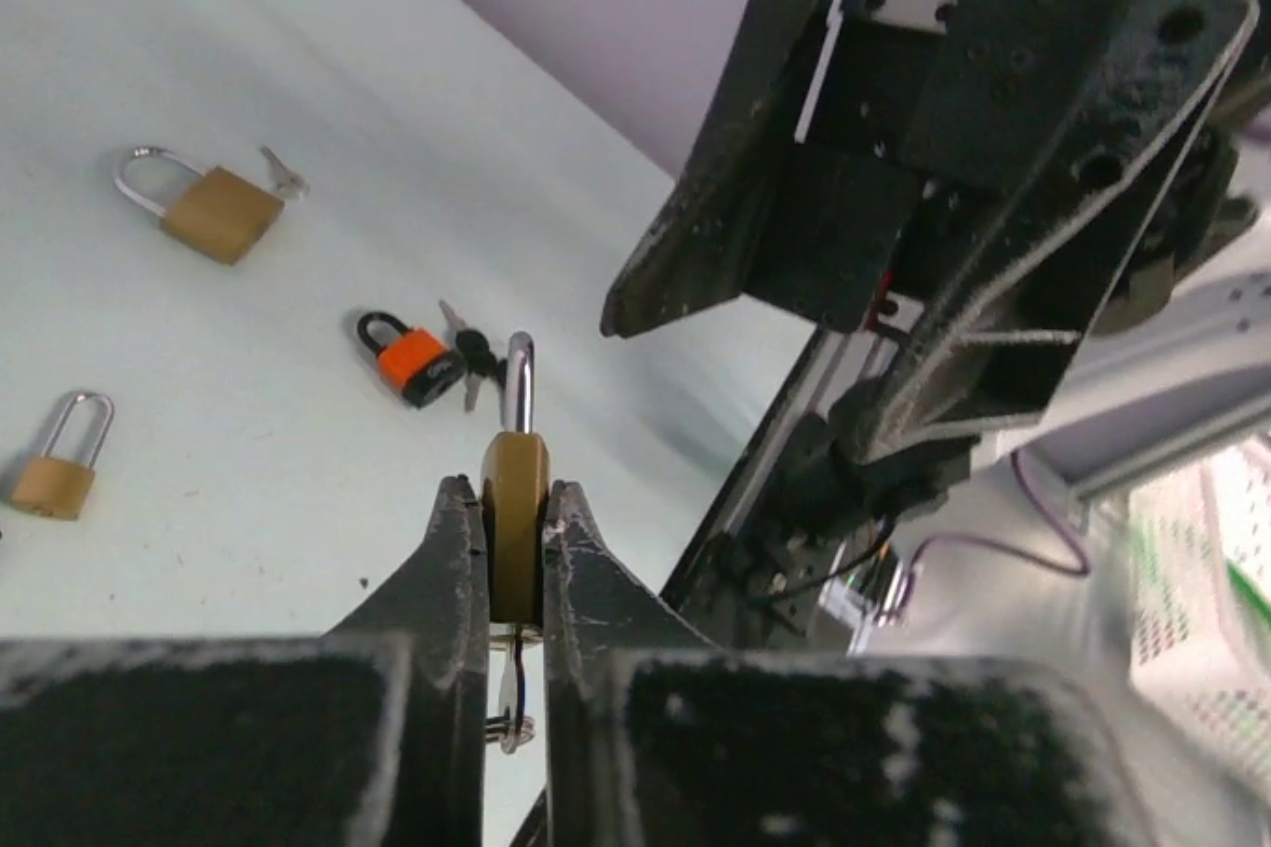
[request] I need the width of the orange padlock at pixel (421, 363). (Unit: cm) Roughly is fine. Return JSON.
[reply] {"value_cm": 4}
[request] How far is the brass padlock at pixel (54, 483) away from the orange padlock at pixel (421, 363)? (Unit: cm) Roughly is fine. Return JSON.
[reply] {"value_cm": 21}
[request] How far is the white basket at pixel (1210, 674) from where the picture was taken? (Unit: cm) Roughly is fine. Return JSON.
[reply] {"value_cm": 60}
